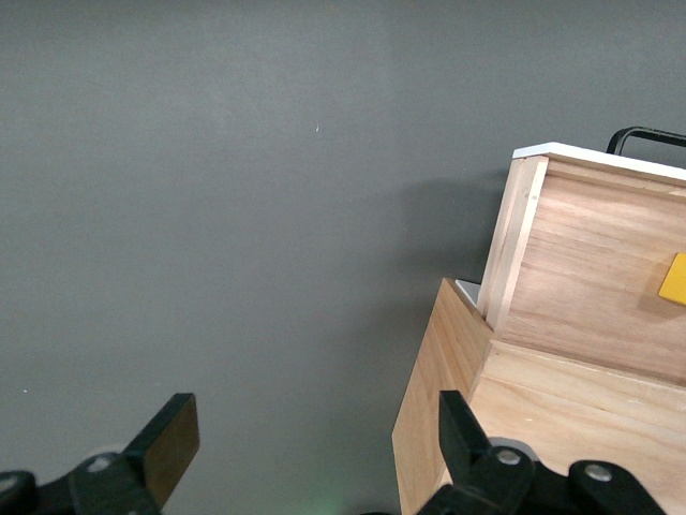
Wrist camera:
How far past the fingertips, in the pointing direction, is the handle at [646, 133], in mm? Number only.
228

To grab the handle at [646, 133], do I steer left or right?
right

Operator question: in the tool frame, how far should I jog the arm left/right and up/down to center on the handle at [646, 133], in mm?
285 to the right, then 161 up

